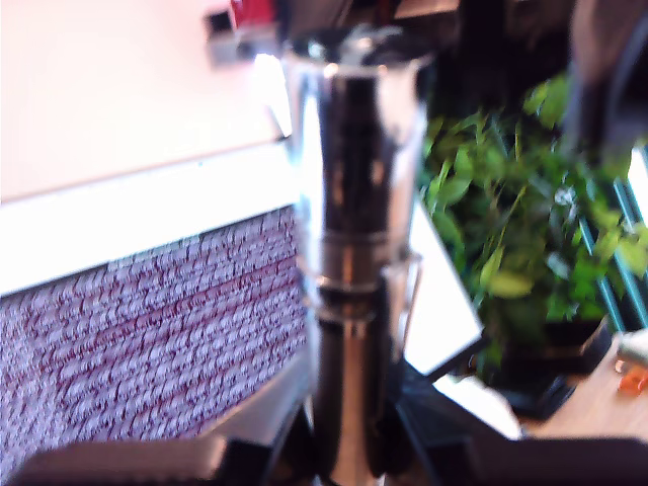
Of pixel <485, 433> and pixel <523, 54>, the camera is closer to pixel <485, 433>.
Pixel <185, 317> and pixel <274, 205> sit about 15.6 cm from each other.
Pixel <185, 317> appears at a camera distance of 43.2 cm.
The camera sees pixel <274, 205> at a depth of 51.0 cm.
